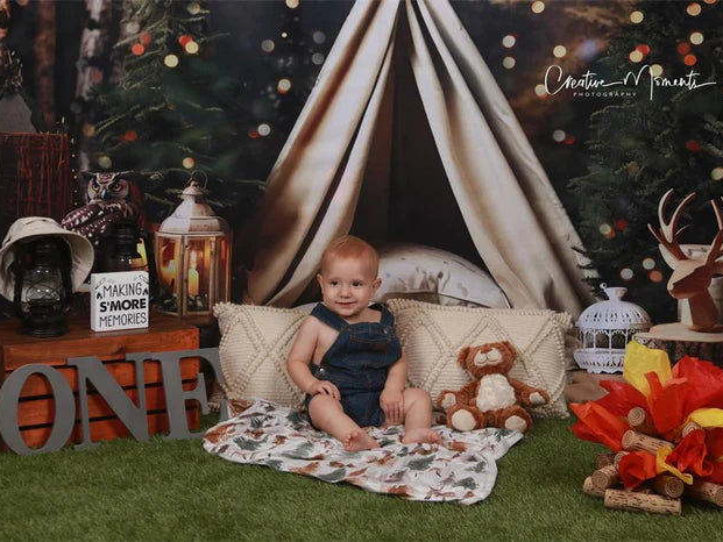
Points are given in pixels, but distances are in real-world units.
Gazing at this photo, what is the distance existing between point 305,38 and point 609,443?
189 cm

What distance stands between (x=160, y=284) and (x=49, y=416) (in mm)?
797

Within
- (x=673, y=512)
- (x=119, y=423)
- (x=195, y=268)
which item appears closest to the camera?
(x=673, y=512)

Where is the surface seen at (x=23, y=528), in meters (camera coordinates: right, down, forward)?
(-0.72, 0.55, 2.01)

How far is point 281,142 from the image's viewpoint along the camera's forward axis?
343cm

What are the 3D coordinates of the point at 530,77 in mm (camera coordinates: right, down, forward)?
(627, -720, 3468)

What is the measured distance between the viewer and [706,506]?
2205 millimetres

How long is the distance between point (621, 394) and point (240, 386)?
49.4 inches

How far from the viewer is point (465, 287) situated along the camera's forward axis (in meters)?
3.47

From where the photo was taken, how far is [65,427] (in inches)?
101

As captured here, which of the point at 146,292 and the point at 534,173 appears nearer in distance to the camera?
the point at 146,292

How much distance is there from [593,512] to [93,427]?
4.64ft

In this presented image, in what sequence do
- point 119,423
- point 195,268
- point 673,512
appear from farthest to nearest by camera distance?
point 195,268, point 119,423, point 673,512

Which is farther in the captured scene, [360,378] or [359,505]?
[360,378]

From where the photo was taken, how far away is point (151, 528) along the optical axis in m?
2.02

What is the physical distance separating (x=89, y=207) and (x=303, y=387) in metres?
1.07

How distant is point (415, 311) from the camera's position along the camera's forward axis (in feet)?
10.3

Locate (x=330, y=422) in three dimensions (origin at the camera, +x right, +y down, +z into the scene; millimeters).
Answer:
(-88, 428, 2631)

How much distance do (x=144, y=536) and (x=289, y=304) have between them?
5.07ft

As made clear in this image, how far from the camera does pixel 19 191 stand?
3.23 meters

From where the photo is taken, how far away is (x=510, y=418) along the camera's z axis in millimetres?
2787

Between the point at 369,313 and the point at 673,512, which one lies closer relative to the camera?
the point at 673,512

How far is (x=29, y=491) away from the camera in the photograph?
224 cm
